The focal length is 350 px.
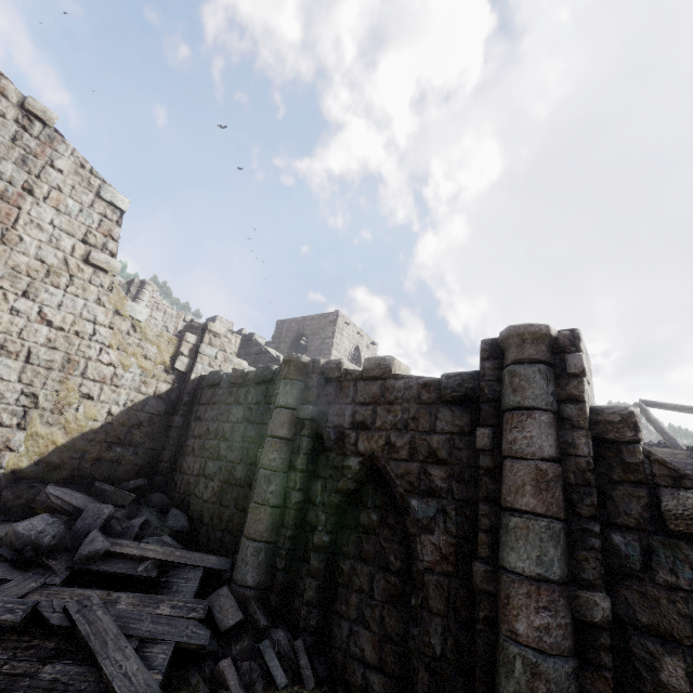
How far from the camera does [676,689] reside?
323 cm

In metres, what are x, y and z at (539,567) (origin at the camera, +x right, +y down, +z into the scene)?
(2.07, 2.37, 3.70)

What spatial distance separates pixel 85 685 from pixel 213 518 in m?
3.89

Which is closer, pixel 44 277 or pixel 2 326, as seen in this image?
pixel 2 326

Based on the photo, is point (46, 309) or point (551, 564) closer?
point (551, 564)

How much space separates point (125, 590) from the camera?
555 cm

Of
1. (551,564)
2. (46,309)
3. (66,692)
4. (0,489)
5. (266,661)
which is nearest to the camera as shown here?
(551,564)

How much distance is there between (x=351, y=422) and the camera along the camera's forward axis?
661cm

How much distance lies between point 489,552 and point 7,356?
10.2m

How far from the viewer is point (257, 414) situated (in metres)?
8.41

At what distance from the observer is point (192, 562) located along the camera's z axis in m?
6.47

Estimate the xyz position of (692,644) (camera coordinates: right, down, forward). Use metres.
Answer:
(3.26, 2.81, 3.27)

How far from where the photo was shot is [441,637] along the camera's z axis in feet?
14.7

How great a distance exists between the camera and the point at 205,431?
373 inches

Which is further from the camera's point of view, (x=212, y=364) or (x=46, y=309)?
(x=212, y=364)

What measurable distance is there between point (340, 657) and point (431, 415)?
402 cm

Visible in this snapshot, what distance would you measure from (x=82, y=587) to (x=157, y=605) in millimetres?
1232

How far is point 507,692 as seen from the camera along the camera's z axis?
3500mm

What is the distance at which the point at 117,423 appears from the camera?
9180 mm

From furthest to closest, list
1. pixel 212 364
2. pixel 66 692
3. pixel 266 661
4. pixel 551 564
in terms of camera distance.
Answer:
pixel 212 364 > pixel 266 661 > pixel 66 692 > pixel 551 564

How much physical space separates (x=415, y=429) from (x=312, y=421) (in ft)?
7.33

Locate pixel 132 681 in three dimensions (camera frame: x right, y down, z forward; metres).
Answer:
(-2.56, 4.01, 4.15)

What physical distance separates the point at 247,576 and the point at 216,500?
2501 millimetres
